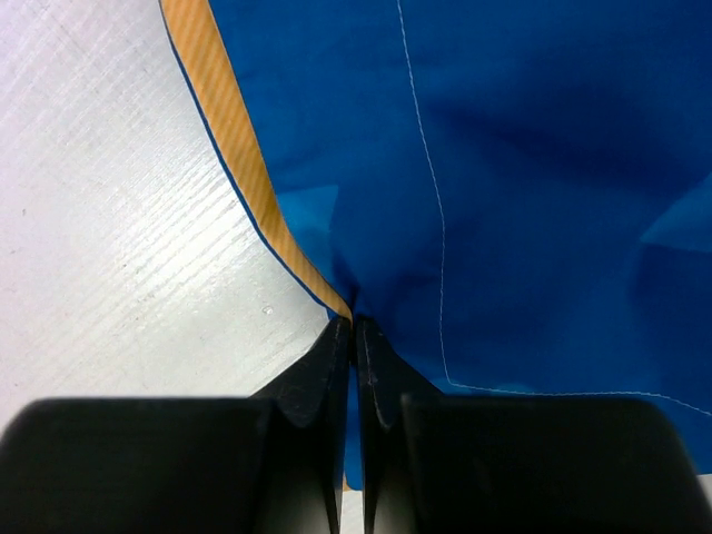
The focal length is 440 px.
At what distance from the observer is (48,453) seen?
0.103ft

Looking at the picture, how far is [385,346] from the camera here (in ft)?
0.368

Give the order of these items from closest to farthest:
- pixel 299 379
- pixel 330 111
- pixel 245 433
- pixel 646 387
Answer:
pixel 245 433 < pixel 299 379 < pixel 330 111 < pixel 646 387

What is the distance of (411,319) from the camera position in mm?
139

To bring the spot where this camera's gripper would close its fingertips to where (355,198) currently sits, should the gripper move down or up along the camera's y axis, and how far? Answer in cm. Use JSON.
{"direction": "up", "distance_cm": 4.0}

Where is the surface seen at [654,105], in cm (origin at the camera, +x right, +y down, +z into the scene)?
(7.8, -4.1, 11.2)

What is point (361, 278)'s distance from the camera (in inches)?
5.31

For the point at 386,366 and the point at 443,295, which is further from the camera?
the point at 443,295

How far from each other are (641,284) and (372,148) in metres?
0.090

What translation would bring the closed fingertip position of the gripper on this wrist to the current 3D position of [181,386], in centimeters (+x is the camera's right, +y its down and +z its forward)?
(-6.2, 2.3, 0.9)

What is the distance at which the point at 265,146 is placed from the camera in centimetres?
12.3

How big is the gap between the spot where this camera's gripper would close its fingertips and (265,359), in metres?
0.033

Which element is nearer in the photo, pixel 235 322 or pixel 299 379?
pixel 299 379

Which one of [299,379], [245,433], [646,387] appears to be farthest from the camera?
[646,387]

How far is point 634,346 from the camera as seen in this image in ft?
0.449

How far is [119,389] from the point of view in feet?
0.525

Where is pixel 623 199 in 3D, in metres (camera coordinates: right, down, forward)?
(0.076, -0.018, 0.122)

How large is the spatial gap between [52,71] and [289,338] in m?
0.106

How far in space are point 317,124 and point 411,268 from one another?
0.050 metres

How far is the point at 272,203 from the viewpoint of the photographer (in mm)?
129

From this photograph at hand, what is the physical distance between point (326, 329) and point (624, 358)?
96mm

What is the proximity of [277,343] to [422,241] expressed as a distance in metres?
0.060

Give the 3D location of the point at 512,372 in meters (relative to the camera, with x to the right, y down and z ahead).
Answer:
(0.052, 0.035, 0.142)

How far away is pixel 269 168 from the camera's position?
0.412 ft

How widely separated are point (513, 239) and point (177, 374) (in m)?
0.122

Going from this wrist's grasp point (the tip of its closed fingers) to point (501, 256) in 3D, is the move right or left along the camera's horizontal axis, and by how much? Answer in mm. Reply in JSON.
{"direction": "right", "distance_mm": 44}

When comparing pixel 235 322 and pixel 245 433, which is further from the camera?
pixel 235 322
